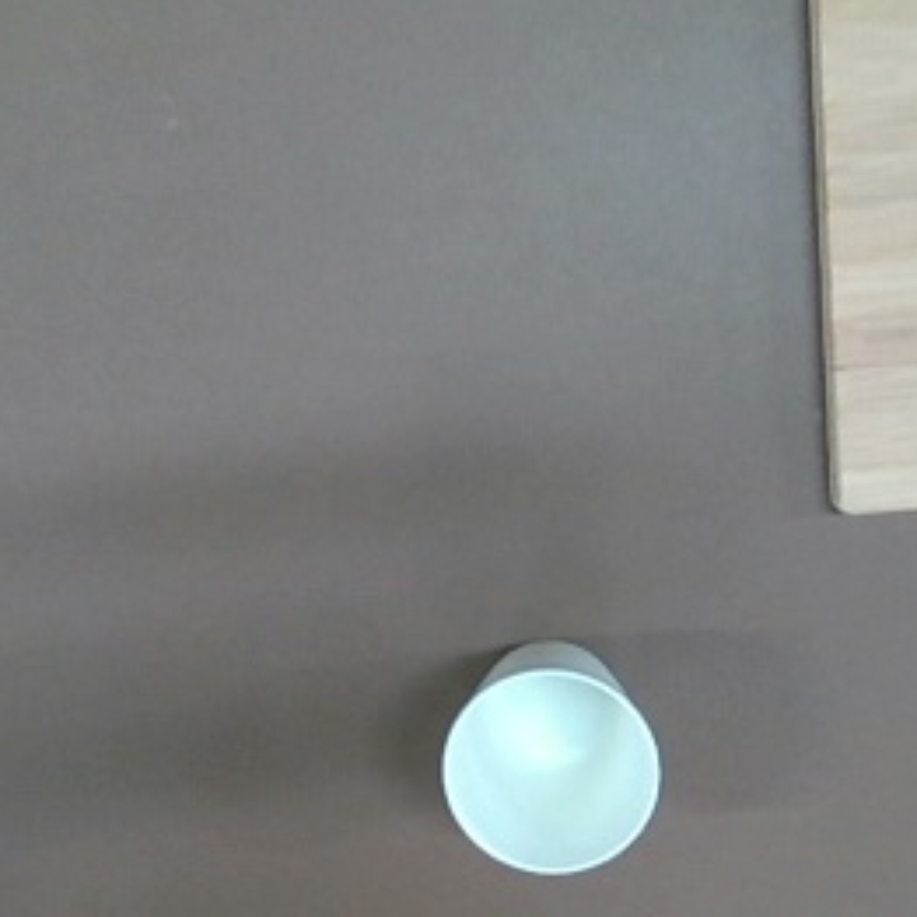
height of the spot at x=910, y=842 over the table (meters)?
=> Its height is 0.000 meters.
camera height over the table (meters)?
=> The camera is at 0.537 meters.
